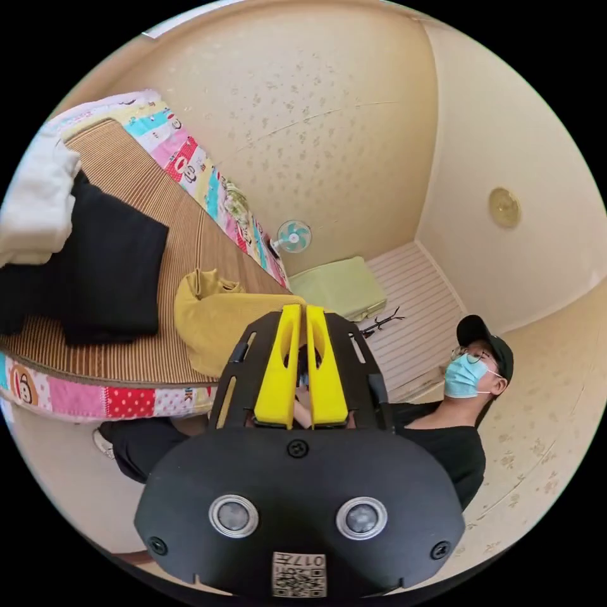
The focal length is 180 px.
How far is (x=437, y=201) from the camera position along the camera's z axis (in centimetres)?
196.7

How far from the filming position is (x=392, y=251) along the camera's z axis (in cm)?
325.5

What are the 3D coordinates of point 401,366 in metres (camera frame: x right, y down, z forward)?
(1.659, 0.964, 2.734)

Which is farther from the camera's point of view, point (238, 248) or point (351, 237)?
point (351, 237)

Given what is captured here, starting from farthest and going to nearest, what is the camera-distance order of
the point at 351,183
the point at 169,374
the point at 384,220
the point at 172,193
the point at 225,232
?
the point at 384,220, the point at 351,183, the point at 225,232, the point at 172,193, the point at 169,374

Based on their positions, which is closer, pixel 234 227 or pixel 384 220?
pixel 234 227

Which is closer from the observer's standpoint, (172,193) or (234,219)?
(172,193)

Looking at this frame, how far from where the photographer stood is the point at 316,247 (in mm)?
2595

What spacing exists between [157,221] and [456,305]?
4.13m

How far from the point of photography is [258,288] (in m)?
1.22

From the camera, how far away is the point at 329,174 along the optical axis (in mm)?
1611

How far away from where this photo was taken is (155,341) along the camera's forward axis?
0.36 metres

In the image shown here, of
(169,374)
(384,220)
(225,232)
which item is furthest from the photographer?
(384,220)

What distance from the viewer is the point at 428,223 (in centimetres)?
250.0

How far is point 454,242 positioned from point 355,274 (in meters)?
1.81

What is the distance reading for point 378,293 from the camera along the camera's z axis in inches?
111.30

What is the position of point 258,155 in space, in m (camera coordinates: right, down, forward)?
(-0.442, -1.428, 1.231)

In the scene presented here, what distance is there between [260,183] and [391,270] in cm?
276.0

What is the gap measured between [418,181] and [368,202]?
0.89 metres

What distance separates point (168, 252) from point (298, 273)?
252.9 cm

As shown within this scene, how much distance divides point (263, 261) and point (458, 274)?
320.4 cm

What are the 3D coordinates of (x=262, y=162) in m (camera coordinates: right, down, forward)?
(-0.419, -1.402, 1.308)

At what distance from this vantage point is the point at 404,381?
8.718ft
